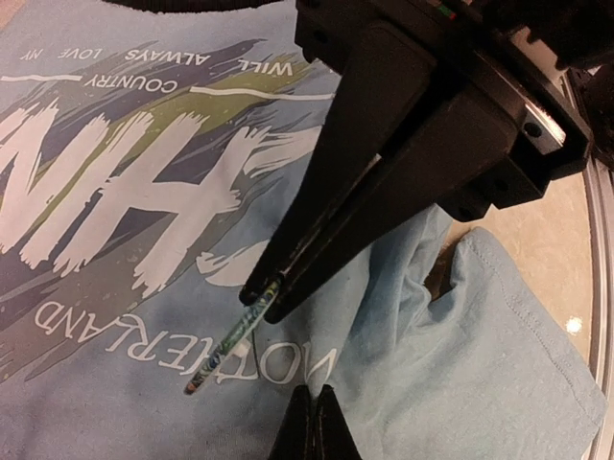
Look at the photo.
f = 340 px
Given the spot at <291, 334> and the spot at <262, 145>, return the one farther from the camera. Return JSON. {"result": "spot at <262, 145>"}
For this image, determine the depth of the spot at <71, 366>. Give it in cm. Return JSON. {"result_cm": 12.0}
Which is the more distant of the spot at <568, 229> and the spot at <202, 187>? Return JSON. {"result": "spot at <568, 229>"}
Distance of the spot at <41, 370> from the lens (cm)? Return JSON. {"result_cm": 11.7}
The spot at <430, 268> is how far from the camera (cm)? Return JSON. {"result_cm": 15.3}
